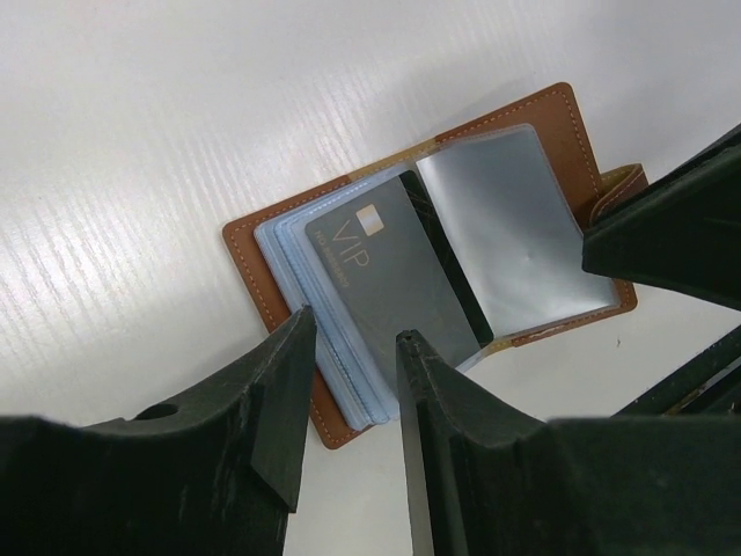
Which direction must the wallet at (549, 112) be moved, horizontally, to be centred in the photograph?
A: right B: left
B: left
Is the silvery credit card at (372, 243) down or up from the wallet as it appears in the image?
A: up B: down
B: down
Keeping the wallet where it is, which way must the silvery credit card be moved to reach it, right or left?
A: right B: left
A: right
